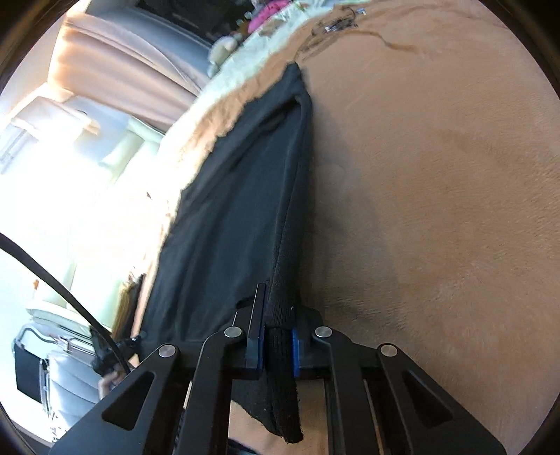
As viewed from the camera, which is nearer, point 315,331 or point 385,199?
point 315,331

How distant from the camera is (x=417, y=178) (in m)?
0.136

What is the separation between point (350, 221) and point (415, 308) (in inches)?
3.46

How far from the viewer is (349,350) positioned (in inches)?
2.65

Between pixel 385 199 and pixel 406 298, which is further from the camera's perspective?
pixel 385 199

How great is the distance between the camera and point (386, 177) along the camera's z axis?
0.160 metres

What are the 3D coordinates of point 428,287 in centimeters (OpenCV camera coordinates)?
(8.8, 3.2, 10.1)

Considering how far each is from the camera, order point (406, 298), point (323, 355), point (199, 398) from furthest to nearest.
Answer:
point (406, 298) → point (323, 355) → point (199, 398)

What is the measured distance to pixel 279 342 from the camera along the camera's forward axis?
8.3 cm

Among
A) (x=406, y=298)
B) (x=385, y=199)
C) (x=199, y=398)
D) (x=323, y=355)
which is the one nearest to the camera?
(x=199, y=398)

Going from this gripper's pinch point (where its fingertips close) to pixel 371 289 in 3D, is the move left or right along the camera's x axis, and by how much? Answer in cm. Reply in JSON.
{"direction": "right", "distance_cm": 6.2}

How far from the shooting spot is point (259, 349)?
73mm

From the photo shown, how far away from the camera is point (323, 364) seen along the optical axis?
0.220 feet

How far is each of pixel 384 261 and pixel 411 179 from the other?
67 millimetres

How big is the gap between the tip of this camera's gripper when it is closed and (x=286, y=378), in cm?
6.0

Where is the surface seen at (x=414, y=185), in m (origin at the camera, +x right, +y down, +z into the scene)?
(0.101, -0.035, 0.135)

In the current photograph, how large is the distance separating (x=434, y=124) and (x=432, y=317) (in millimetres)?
154

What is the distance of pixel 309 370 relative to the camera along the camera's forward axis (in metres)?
0.066

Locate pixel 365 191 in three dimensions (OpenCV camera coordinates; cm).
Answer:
(7.5, -3.5, 17.2)

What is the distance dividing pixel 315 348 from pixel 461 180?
0.452 feet

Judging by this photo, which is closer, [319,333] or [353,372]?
[353,372]

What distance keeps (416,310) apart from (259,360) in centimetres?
9.3

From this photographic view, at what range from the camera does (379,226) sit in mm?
150

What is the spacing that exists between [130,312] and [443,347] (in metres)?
0.945

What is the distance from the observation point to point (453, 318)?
0.083m

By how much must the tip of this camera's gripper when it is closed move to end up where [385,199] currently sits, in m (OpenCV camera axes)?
(0.084, -0.062, 0.026)
